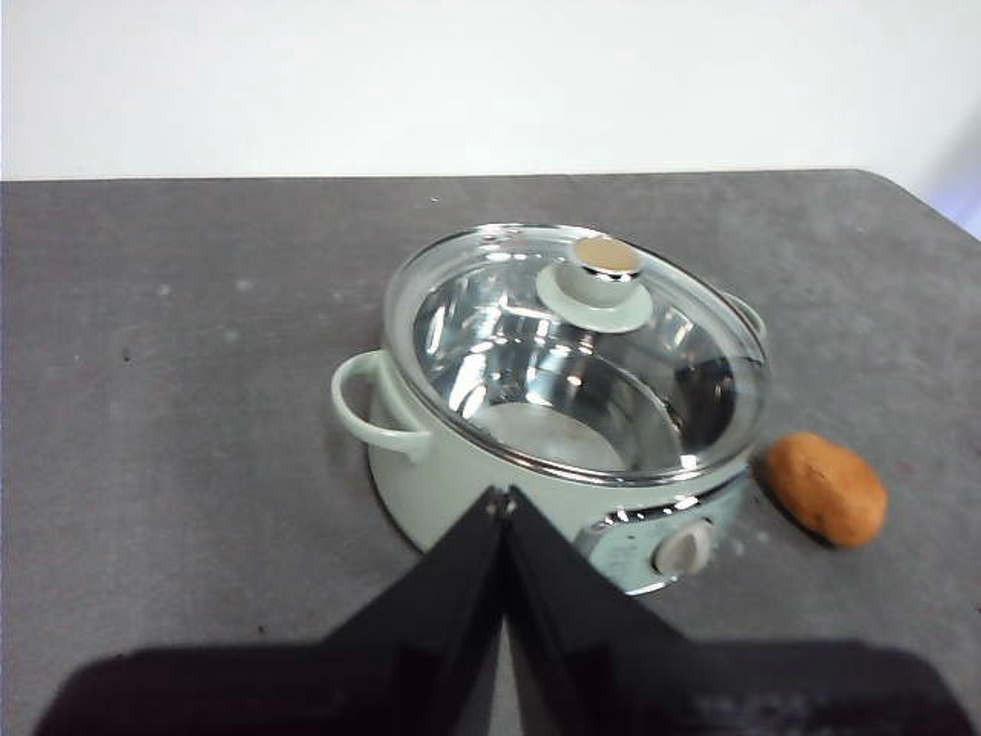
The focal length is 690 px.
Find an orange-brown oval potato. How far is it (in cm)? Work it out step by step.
Pixel: (833, 491)
Edges: (796, 517), (858, 456)
Size in pixels = sqrt((858 - 796)**2 + (517 - 456)**2) = 87 px
Physical size ~ 6.4 cm
Depth = focal length * physical size / size in pixels = 690 * 6.4 / 87 = 50.8 cm
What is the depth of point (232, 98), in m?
0.708
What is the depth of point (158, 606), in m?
0.395
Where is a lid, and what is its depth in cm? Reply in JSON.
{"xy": [567, 348], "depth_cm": 52.9}
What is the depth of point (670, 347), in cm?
50.5
